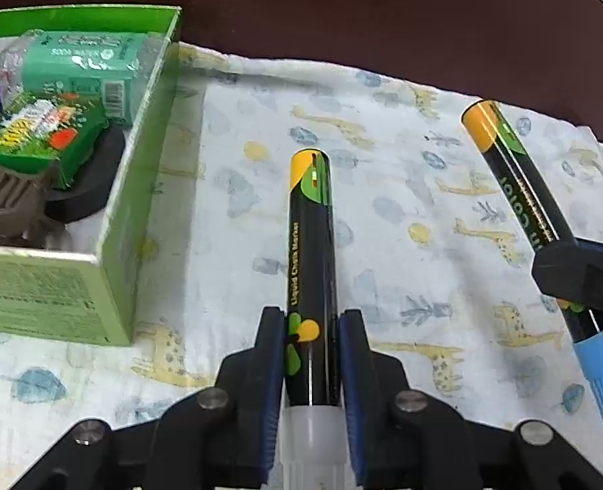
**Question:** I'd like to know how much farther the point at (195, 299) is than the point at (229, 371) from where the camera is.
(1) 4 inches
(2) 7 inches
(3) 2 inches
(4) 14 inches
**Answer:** 1

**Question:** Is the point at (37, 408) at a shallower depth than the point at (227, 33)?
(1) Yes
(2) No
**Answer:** 1

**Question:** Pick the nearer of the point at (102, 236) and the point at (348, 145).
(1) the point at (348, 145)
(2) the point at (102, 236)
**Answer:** 2

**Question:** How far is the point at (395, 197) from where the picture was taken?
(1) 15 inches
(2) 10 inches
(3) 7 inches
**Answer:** 2

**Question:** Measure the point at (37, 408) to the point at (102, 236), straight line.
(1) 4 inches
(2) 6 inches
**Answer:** 1

